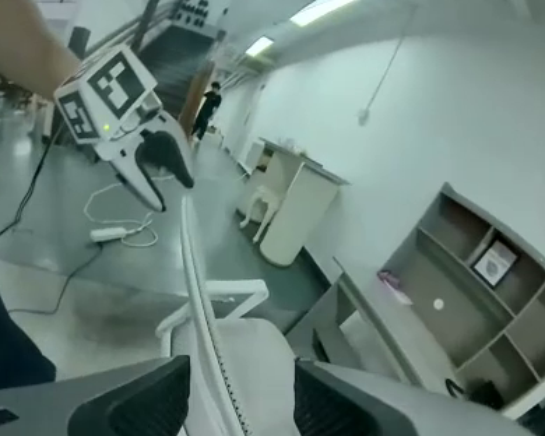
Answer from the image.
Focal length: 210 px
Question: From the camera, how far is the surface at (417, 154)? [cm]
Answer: 124.9 centimetres

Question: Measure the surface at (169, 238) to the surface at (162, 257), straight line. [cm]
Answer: 20.0 centimetres

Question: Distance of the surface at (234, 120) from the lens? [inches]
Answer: 227.2 inches

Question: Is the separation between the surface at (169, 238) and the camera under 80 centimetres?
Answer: No

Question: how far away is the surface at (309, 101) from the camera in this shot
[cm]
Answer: 261.5 centimetres

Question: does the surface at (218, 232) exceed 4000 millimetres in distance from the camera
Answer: No

